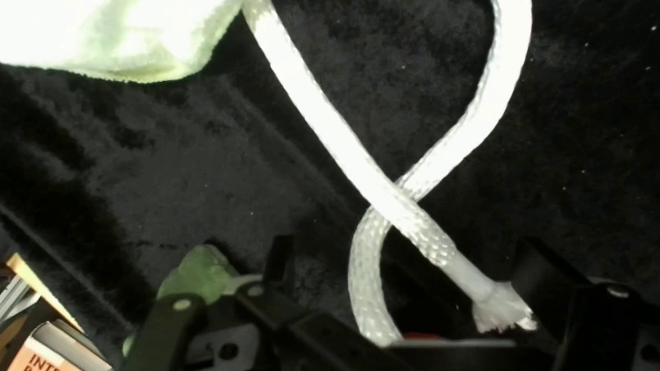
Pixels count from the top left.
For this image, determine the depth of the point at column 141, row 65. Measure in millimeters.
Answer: Roughly 160 millimeters.
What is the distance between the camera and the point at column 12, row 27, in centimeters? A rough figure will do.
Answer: Roughly 14 centimeters.
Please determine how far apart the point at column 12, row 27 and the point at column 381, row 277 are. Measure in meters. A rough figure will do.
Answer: Roughly 0.18 meters.
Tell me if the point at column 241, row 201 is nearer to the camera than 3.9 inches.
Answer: No.
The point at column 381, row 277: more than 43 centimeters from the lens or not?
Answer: No.
